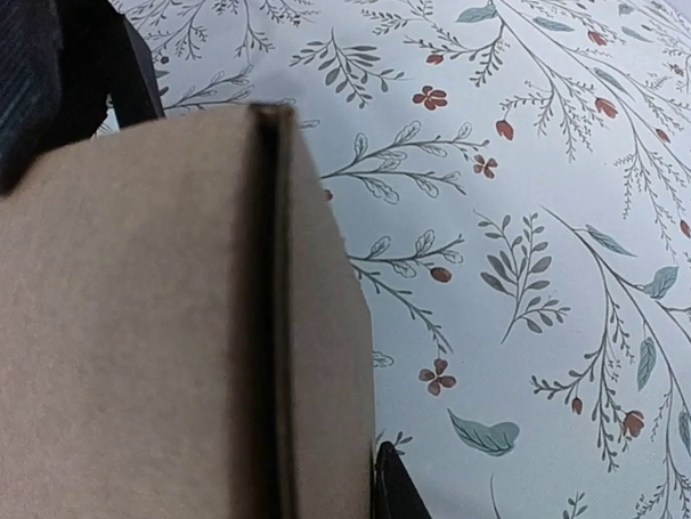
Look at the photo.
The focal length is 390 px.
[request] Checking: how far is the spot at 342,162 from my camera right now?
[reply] 0.165 m
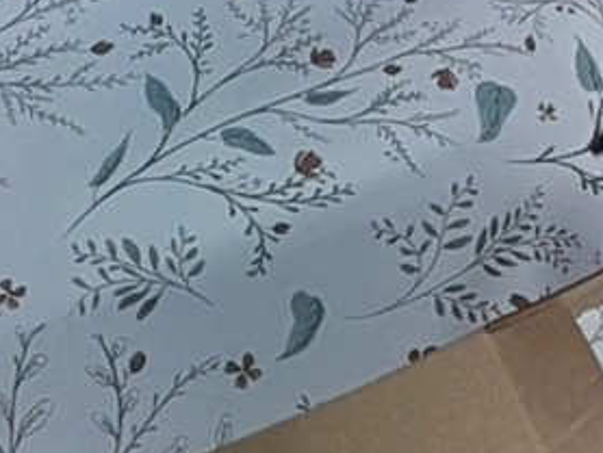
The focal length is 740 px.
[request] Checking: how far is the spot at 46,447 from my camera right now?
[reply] 0.245 m
